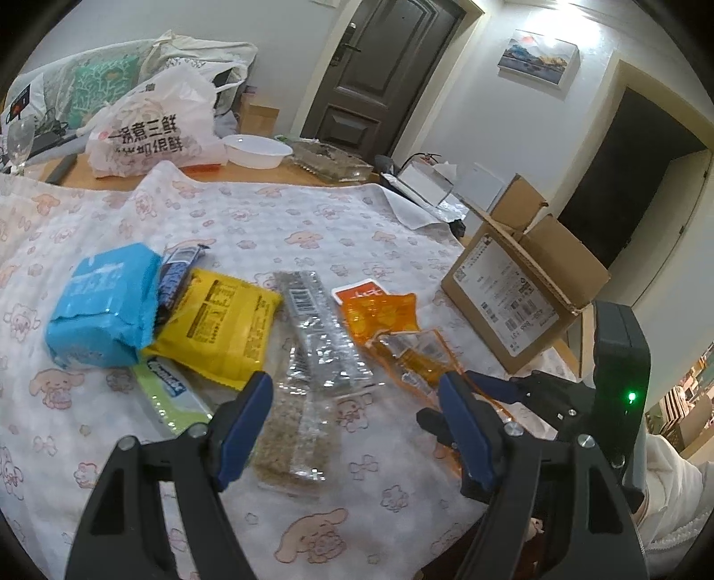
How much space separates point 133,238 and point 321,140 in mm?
2049

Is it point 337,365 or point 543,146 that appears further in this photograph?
point 543,146

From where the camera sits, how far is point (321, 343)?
0.199 meters

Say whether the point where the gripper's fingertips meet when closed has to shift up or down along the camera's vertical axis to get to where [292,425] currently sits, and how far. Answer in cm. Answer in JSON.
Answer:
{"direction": "down", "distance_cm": 4.2}

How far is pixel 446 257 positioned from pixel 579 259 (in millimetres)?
234

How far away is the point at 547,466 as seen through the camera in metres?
0.059

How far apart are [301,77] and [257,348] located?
180.2 centimetres

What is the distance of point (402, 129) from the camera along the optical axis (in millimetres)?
2018

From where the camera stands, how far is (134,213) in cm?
20.1

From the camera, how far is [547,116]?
1.119 m

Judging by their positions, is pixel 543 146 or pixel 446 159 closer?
pixel 543 146

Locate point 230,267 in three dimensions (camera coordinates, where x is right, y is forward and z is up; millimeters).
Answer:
(-119, 237, 33)

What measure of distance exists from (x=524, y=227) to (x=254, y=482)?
1.486ft

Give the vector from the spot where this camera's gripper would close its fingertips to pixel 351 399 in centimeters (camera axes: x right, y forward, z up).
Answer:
(-0.3, 6.0, -3.7)

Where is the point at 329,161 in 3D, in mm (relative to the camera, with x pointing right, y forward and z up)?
(-53, 490, 278)

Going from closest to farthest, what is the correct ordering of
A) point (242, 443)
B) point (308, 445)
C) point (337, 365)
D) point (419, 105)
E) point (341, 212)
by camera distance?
point (242, 443) < point (308, 445) < point (337, 365) < point (341, 212) < point (419, 105)

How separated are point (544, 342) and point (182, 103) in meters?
0.538

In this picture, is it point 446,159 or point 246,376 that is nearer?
point 246,376

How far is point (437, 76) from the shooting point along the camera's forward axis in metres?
1.604

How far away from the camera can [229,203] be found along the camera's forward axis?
1.026ft

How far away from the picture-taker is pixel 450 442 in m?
0.162

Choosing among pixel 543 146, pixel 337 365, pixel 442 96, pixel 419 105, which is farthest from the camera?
pixel 419 105

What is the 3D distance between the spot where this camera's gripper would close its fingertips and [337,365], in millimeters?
60

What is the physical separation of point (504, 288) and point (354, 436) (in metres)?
0.229

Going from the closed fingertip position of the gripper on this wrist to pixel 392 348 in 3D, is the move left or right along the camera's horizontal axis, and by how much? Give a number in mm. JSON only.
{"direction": "right", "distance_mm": 29}

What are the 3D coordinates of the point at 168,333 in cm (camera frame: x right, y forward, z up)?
(-11.5, 13.8, -1.9)

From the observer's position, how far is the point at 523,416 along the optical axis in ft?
0.783
